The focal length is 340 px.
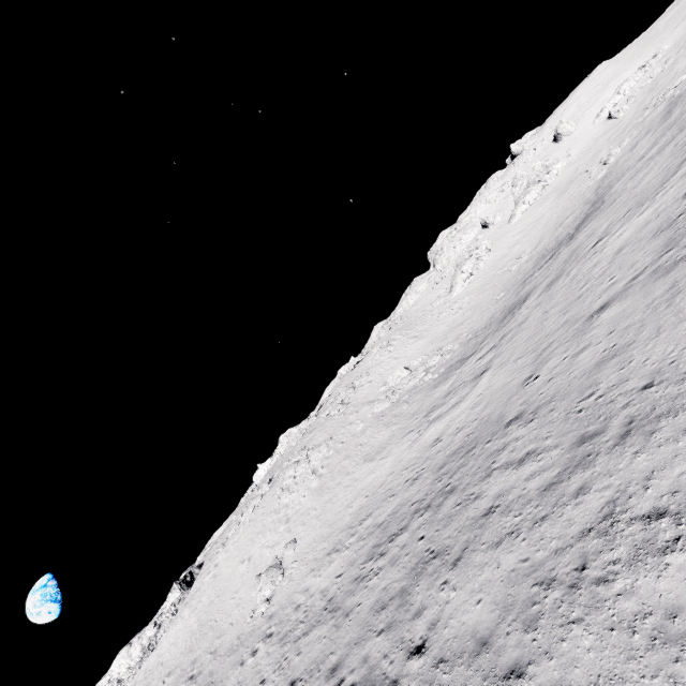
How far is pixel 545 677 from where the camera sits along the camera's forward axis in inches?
233

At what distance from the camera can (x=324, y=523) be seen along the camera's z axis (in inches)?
981

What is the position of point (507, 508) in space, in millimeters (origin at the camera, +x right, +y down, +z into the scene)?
(4947, 4979, 10312)

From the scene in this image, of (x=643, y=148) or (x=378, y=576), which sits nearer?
(x=378, y=576)

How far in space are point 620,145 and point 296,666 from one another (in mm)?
55445

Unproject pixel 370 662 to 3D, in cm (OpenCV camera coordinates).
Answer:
(81, 947, 1015)

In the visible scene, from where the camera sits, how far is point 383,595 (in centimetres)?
1248

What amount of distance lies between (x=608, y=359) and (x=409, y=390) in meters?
21.4

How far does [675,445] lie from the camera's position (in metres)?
7.41

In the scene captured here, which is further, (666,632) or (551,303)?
(551,303)

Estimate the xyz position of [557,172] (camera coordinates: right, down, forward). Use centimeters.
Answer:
(3154, -2509, 5034)

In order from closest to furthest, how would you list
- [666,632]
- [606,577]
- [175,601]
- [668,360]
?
[666,632] < [606,577] < [668,360] < [175,601]

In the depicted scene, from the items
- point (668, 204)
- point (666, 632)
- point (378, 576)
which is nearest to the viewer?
point (666, 632)

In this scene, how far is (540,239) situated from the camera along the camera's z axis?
133ft

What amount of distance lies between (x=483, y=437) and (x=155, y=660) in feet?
119

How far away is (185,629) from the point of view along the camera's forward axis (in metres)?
30.0

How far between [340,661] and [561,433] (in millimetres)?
10613

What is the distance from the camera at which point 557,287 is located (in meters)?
22.5

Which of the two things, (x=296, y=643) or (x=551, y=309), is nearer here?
(x=296, y=643)

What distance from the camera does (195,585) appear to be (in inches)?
1454

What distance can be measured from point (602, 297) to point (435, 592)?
1461cm

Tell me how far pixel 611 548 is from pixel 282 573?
22.4 meters

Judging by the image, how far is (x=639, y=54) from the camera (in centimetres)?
5188
